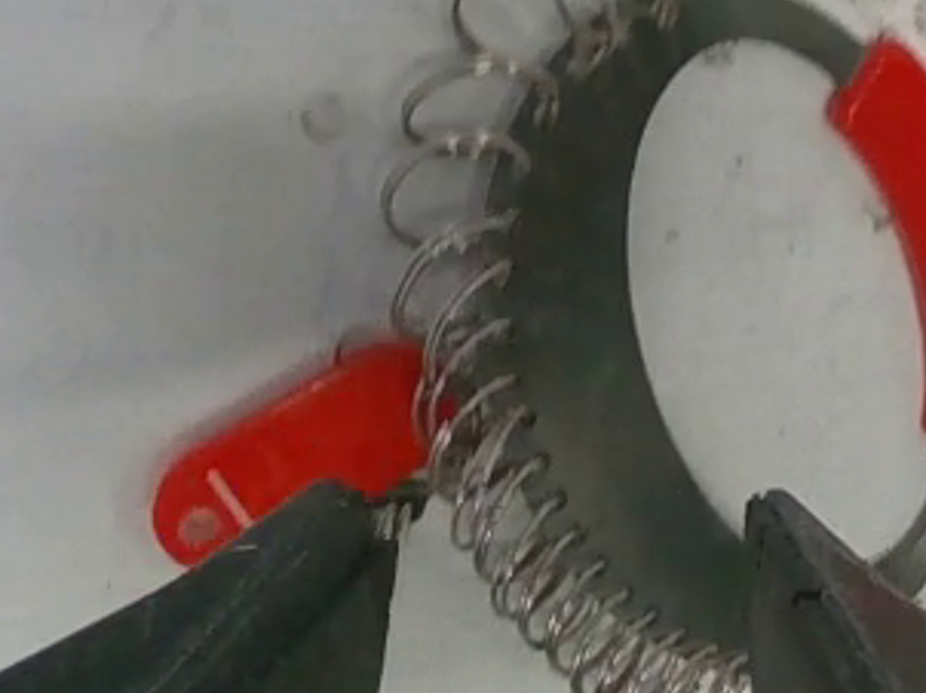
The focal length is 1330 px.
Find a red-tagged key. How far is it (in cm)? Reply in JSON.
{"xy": [323, 433], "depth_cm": 20.0}
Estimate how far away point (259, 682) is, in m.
0.096
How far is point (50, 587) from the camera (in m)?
0.198
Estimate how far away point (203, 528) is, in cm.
19.9
